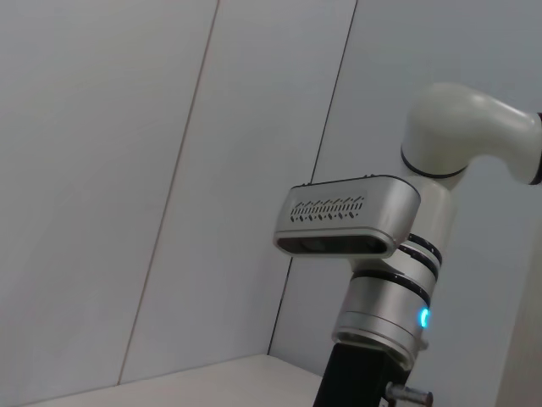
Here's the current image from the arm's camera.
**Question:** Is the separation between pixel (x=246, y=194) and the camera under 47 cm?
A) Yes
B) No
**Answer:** B)

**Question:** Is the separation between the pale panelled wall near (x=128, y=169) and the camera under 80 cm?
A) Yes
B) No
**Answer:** A)

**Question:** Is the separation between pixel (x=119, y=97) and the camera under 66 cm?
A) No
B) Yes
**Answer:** B)

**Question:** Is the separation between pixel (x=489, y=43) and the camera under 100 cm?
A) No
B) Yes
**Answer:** B)

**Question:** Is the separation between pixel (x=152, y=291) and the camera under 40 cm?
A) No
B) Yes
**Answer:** A)

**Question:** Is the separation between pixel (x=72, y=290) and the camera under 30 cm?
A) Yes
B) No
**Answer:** B)

